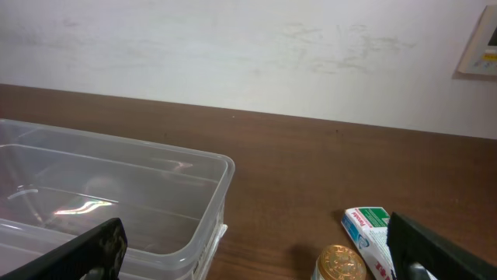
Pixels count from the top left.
Work out how much the end effector should move sideways and vertically to point at the gold-capped jar.
=> 3.2 inches to the right and 4.8 inches down
what's the forward distance to the container near column 81, row 178 from the fingertips along the approach axis
=> 8.1 inches
From where this photo was taken, how far away is the gold-capped jar?
=> 8.6 inches
Where does the container near column 81, row 178 sit, left or right, with respect to the gripper?
=> left
